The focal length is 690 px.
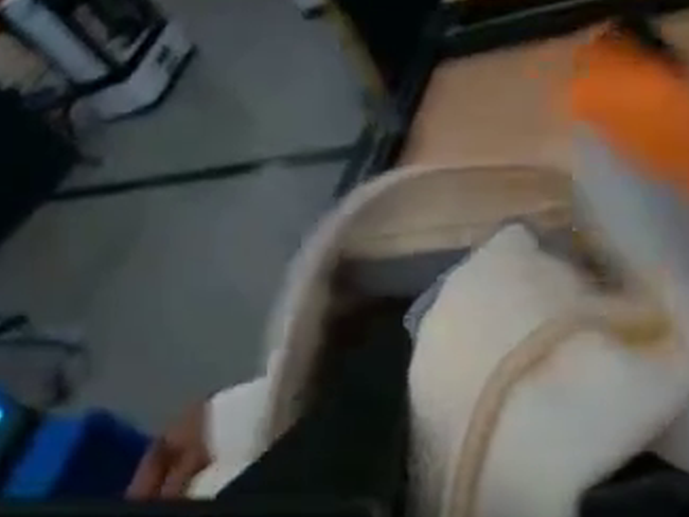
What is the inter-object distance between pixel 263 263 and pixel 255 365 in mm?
434

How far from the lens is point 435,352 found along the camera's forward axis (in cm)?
8.1

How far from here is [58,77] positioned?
4.074m

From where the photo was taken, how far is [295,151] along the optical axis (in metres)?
2.834

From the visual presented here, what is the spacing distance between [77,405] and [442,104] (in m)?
2.280

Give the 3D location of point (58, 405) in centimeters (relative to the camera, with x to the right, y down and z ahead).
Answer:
(-110.3, 56.5, 265.3)

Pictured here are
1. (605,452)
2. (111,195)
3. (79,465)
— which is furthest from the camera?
(111,195)

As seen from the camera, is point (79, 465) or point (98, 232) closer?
point (79, 465)

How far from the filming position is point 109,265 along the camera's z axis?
310.8 cm

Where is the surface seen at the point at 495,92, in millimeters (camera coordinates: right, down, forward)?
(154, -171, 699)

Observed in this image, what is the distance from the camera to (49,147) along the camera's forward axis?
3906 mm

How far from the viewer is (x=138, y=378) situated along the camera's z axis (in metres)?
2.493

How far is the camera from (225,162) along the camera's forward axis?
3121mm

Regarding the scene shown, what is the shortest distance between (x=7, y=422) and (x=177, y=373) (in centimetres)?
69.0

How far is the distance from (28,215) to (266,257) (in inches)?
84.35

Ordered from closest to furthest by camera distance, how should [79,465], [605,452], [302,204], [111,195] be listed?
[605,452], [79,465], [302,204], [111,195]

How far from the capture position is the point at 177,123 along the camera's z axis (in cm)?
366.8

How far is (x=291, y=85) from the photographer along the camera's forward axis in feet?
10.523

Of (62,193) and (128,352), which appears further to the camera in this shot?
(62,193)

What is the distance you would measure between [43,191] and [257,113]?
151.6cm

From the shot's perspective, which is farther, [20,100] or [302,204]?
[20,100]

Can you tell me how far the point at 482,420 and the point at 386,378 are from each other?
0.52 inches

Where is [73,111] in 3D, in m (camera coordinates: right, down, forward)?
(-1.717, -0.935, 4.282)
